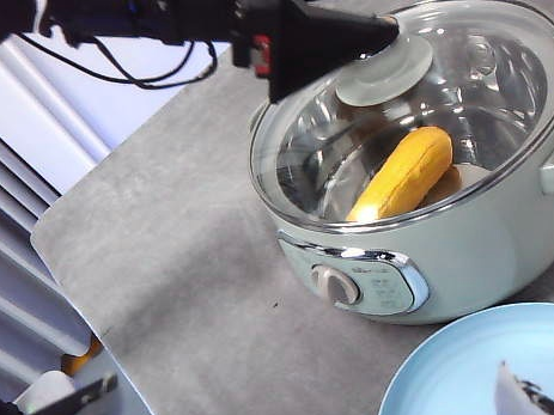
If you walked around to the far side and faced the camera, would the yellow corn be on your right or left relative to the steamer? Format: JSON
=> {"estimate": "right"}
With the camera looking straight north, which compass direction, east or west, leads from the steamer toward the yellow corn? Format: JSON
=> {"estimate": "west"}
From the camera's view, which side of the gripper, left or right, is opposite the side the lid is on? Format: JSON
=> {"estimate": "left"}
